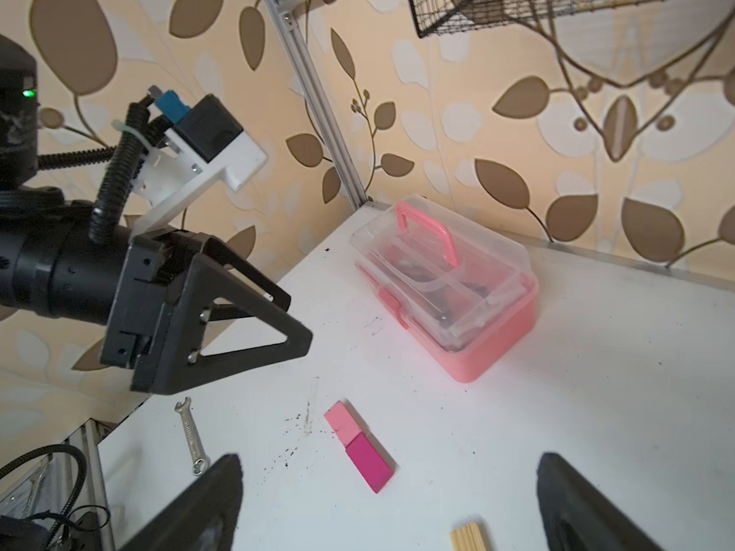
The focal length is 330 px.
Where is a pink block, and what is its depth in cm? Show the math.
Position in the image: (375, 470)
Edges: (351, 440), (385, 483)
Size in the image = √((385 - 351)² + (483 - 440)²) = 55 px
Real size ≈ 6.3 cm
Depth = focal length · real size / size in the image = 330 · 6.3 / 55 = 37.8 cm
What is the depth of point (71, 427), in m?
0.658
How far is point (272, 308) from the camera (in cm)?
20.1
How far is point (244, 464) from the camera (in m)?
0.463
